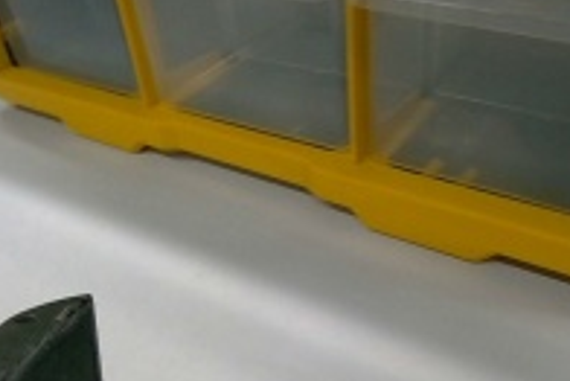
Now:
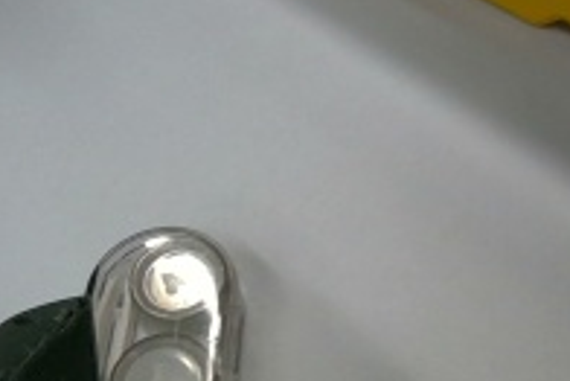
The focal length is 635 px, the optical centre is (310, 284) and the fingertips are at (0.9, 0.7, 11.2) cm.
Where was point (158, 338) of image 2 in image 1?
out of view
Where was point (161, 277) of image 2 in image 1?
out of view
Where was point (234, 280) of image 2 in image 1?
out of view
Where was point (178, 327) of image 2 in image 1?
out of view
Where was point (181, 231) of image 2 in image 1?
out of view
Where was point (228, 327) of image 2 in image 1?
out of view
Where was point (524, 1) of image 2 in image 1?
[119, 137]
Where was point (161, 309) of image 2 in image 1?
out of view
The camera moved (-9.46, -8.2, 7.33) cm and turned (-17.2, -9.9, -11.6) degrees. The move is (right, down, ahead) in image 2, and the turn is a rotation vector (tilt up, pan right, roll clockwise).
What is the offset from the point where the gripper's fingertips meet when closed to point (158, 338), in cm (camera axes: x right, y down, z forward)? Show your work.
Same point in image 1: out of view, so can't triangulate
Estimated depth ~ 15.9 cm
Right of the camera = (x - centre x) * depth / focal length = (158 - 310) * 15.9 / 635 = -3.8 cm
Down from the camera = (y - centre y) * depth / focal length = (338 - 284) * 15.9 / 635 = 1.4 cm
From the fingertips = (right, down, depth) - fingertips = (-3.8, 1.4, 15.9) - (0.9, 0.7, 11.2) = (-4.7, 0.7, 4.7) cm
Would closing now pinch that exact spot? no
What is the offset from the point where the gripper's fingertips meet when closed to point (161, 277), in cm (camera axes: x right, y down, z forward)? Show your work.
Same point in image 1: out of view, so can't triangulate
Estimated depth ~ 16.8 cm
Right of the camera = (x - centre x) * depth / focal length = (161 - 310) * 16.8 / 635 = -3.9 cm
Down from the camera = (y - centre y) * depth / focal length = (277 - 284) * 16.8 / 635 = -0.2 cm
From the fingertips = (right, down, depth) - fingertips = (-3.9, -0.2, 16.8) - (0.9, 0.7, 11.2) = (-4.8, -0.9, 5.6) cm
Would closing now pinch that exact spot? no
